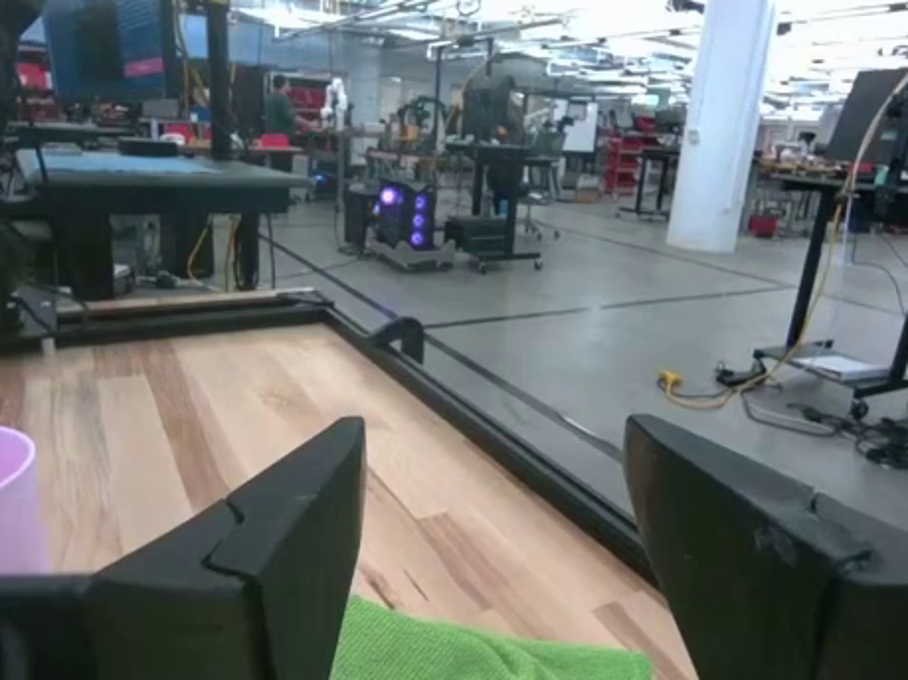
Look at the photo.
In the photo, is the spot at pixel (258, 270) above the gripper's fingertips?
yes
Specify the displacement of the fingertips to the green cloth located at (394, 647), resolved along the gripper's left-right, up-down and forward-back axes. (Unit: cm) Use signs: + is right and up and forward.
[-2.6, -15.3, 9.7]
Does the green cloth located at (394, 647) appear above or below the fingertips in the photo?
below
